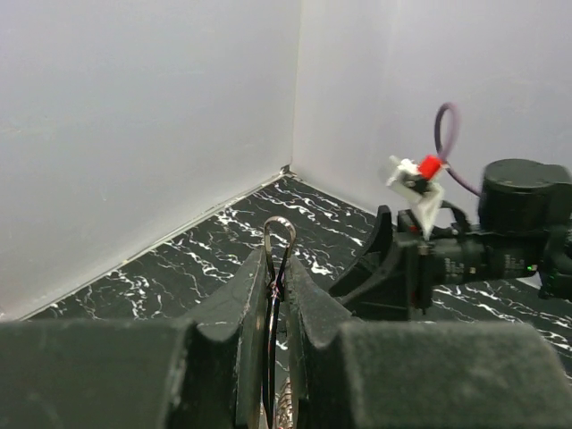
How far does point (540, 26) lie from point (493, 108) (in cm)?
13.1

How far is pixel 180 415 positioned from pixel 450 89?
2.423ft

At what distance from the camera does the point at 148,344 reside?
0.032 m

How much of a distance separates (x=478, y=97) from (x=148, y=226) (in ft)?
2.242

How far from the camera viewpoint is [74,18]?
0.499 m

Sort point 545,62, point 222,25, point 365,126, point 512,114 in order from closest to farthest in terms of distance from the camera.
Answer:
point 545,62, point 512,114, point 222,25, point 365,126

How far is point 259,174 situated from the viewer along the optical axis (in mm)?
954

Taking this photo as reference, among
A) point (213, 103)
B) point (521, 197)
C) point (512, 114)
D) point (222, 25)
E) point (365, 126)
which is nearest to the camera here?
point (521, 197)

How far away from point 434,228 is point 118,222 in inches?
22.47

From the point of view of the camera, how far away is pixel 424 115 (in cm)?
70.1

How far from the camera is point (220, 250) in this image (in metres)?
0.721

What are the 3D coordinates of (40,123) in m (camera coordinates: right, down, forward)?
(-0.359, -0.140, 0.520)

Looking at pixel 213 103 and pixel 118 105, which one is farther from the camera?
pixel 213 103

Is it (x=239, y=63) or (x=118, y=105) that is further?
(x=239, y=63)

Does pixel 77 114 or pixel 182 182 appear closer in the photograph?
pixel 77 114

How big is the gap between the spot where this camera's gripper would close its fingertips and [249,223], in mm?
651

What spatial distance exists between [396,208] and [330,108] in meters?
0.291

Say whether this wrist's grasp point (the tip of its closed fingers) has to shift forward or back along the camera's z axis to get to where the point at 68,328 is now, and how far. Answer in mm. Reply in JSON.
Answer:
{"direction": "back", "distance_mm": 116}

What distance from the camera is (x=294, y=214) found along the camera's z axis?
2.725ft

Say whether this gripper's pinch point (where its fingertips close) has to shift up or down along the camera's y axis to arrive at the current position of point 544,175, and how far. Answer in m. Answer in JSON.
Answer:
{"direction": "up", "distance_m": 0.056}

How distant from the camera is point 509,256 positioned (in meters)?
0.332

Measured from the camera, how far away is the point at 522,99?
578mm

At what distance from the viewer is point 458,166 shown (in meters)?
0.698

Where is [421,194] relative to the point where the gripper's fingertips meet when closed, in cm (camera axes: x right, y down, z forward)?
(13.0, -3.9, 16.6)

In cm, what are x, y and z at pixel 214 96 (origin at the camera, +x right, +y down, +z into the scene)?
(-13.8, -25.5, 73.7)

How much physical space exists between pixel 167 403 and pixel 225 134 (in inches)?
31.86

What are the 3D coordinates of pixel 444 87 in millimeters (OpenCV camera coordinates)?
(310, -243, 652)
